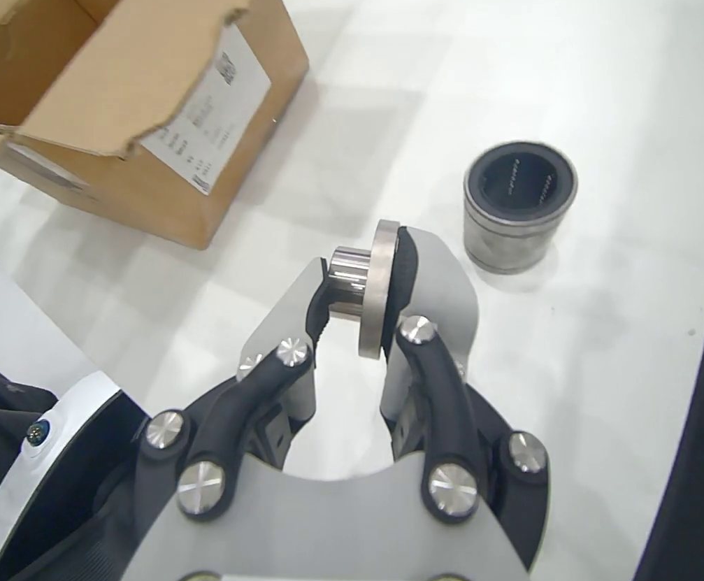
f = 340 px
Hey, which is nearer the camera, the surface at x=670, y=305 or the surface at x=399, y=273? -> The surface at x=399, y=273, it seems.
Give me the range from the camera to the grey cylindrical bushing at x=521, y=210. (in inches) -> It's roughly 6.1 in from the lens.
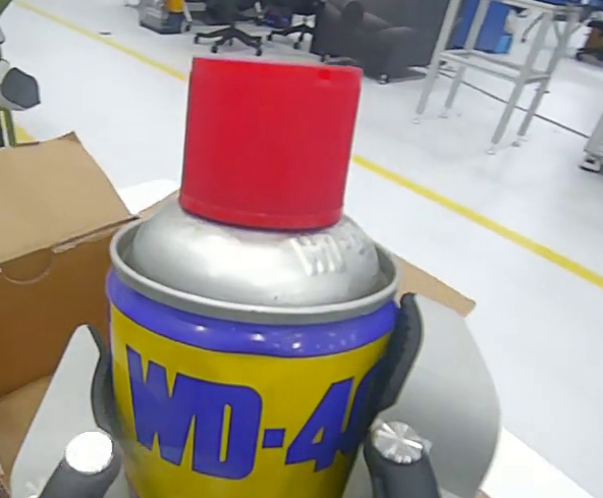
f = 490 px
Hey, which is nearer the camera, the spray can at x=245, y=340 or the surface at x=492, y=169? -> The spray can at x=245, y=340, it seems.
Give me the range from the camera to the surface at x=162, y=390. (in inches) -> It's roughly 3.4 in from the lens.
